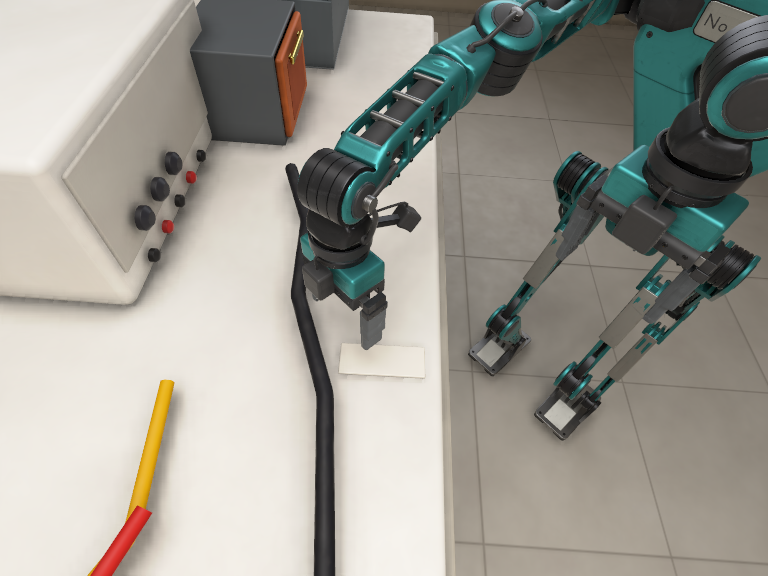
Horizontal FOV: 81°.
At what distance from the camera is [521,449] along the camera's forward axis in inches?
52.95

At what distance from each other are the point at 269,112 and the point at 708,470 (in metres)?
1.543

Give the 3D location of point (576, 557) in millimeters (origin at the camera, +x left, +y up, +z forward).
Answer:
(-506, -709, 1184)

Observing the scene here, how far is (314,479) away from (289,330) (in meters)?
0.211

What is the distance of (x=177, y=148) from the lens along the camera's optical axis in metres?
0.741

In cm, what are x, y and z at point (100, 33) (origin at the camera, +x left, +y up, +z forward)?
(38.8, 34.8, 61.6)

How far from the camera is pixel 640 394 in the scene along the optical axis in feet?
4.820

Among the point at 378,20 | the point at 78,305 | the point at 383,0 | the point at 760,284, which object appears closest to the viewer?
the point at 78,305

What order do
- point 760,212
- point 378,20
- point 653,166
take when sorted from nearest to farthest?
1. point 653,166
2. point 378,20
3. point 760,212

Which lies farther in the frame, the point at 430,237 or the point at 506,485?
the point at 506,485

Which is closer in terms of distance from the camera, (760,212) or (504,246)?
(504,246)

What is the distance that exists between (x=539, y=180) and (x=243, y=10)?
1.576m

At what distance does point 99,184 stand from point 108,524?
39.3 centimetres

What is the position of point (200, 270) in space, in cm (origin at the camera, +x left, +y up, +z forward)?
(28.9, 2.8, 70.9)

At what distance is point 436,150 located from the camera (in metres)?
0.934

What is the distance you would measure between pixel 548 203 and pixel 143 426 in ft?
6.050

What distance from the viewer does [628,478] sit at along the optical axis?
1.310 m

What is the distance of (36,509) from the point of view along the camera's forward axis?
19.77 inches

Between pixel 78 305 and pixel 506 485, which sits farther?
pixel 506 485

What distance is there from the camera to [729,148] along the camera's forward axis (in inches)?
12.02

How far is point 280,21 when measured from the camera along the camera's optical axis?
0.833m

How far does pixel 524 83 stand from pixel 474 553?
2.405 metres

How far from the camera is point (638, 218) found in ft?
1.176
